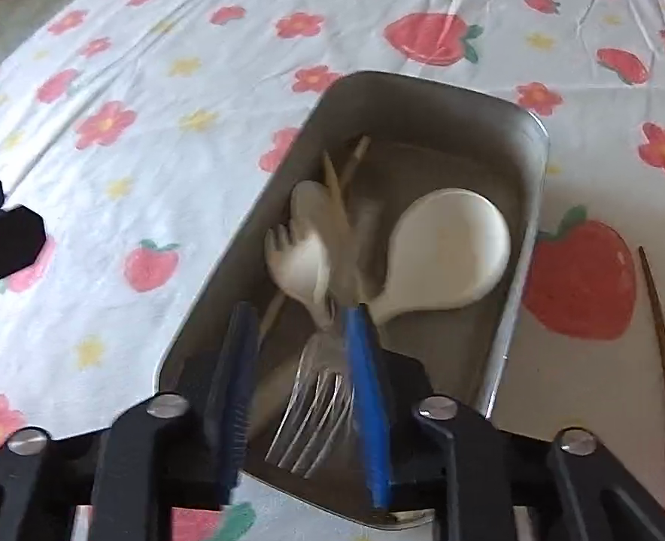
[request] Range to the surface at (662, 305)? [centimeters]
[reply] Roughly 21.4 cm from the viewpoint.
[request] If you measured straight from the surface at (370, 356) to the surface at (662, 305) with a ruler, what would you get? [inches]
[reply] That's roughly 8.3 in.
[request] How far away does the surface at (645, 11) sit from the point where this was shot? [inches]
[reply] 13.8 in, roughly.
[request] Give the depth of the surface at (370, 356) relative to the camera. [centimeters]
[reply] It's about 10.2 cm away.
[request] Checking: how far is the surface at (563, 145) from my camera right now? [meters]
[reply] Roughly 0.273 m from the viewpoint.
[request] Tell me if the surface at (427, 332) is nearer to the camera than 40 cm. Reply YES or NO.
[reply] YES
